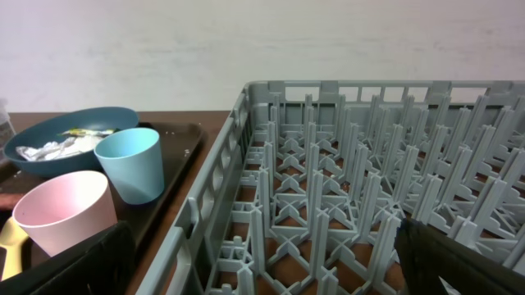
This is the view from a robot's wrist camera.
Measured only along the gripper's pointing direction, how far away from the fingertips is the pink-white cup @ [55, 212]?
14.2 centimetres
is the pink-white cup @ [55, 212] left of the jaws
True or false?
true
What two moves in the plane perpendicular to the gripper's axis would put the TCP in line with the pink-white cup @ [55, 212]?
20.9 centimetres to the left, 10.2 centimetres down
